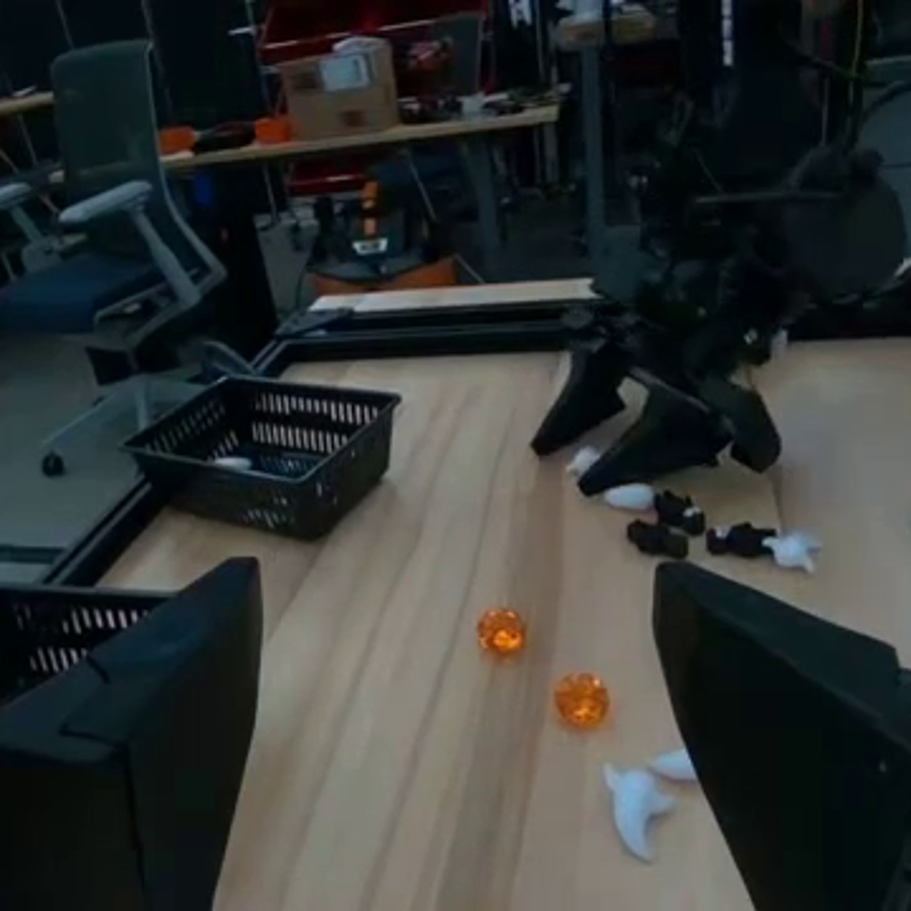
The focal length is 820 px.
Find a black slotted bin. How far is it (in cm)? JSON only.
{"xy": [307, 431], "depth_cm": 57.4}
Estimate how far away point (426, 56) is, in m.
2.75
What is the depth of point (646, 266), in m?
0.46
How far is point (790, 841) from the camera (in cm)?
8.0
